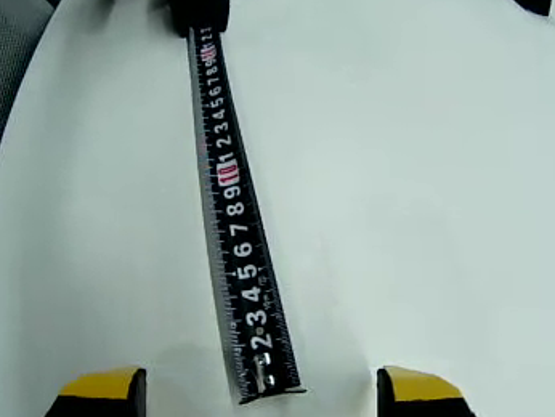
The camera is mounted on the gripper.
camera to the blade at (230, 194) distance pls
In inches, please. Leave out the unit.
6.2
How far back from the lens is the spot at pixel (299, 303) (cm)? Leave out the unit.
14.8
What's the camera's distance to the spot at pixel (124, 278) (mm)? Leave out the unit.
147
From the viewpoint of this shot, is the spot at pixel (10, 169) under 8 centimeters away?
No.
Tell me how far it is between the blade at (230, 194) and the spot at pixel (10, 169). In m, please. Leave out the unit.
0.153
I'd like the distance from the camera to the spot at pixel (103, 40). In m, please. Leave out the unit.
0.230
